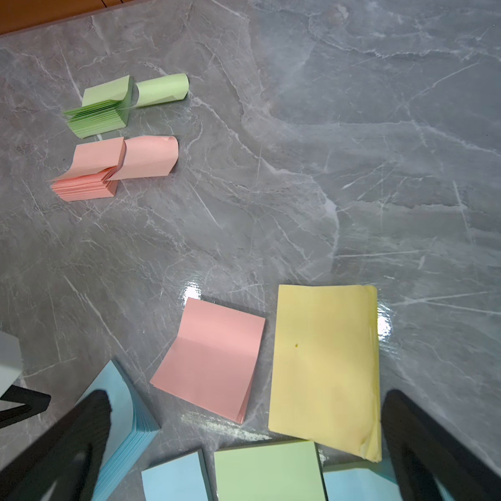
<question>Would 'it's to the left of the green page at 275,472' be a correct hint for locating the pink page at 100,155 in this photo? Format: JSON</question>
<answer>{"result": "yes"}</answer>
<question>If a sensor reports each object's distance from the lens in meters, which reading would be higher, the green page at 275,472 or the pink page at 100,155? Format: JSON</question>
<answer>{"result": "the pink page"}</answer>
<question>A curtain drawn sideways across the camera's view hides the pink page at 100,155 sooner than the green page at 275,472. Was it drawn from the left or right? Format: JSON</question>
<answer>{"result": "left"}</answer>
